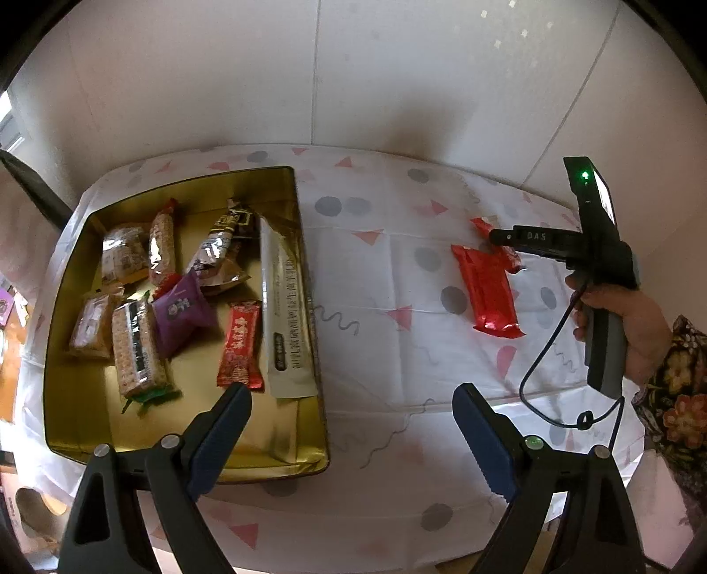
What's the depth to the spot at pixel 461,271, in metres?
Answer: about 0.273 metres
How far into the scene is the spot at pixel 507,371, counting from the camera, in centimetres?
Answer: about 23.1 centimetres
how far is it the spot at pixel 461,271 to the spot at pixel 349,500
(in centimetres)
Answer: about 24.6 centimetres
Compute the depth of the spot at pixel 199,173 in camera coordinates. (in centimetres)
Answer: about 30.3 centimetres
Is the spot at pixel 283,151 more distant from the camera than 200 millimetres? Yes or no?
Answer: yes
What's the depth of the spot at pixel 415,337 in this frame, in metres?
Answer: about 0.236 metres
